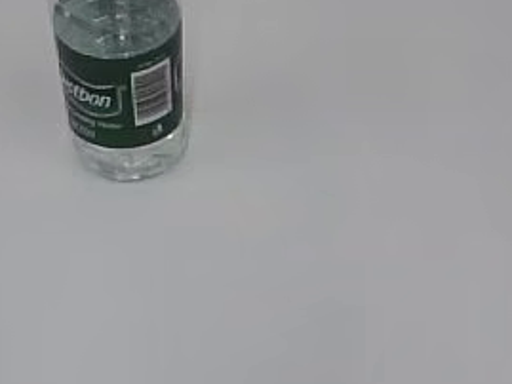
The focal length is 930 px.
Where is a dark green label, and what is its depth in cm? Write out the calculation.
Location: (124, 103)
Edges: (66, 96), (181, 85)
Size in the image = sqrt((181 - 66)^2 + (96 - 85)^2) = 116 px
Real size: about 5.4 cm
Distance from the camera = focal length * real size / size in the image = 930 * 5.4 / 116 = 43.3 cm
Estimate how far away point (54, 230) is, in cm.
45.0
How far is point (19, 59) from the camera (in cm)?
52.8
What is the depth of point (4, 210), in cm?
45.8
